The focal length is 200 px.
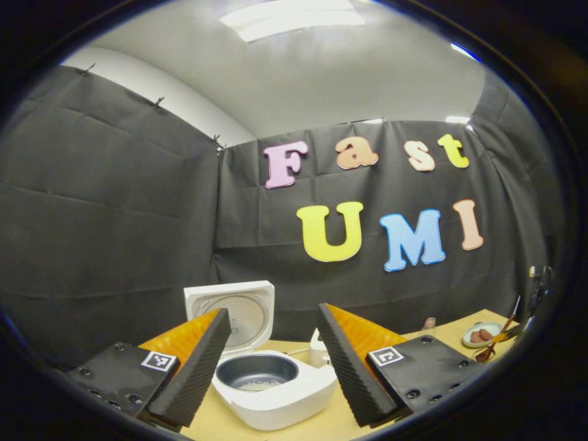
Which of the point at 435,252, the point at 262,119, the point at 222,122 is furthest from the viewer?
the point at 262,119

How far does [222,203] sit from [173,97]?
67.92 inches

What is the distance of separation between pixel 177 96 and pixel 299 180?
78.31 inches

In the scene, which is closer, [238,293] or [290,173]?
[238,293]

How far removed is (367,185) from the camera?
1014mm

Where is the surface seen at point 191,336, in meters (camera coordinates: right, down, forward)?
(-0.060, 0.082, 0.088)

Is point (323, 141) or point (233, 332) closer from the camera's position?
point (233, 332)

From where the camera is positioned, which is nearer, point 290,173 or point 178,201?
point 178,201

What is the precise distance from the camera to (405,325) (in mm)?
758

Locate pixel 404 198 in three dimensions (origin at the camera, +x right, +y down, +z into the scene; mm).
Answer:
(603, -136, 936)

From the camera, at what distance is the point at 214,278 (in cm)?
109.7

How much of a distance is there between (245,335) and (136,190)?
837 mm

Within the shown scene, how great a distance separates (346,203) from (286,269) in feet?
1.674

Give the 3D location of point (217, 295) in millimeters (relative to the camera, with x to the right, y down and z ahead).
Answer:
(-188, 217, 434)

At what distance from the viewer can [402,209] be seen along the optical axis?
92.7cm

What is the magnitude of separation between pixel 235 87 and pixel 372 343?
9.539ft

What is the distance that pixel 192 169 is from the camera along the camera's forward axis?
3.550ft

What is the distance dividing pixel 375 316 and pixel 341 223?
0.589 meters

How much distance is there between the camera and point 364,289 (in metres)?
0.882

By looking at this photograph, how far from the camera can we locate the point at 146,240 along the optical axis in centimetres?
71.4

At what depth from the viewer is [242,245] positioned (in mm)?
1106

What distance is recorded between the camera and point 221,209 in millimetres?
1234

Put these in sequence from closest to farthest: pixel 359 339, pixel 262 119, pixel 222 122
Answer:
1. pixel 359 339
2. pixel 222 122
3. pixel 262 119
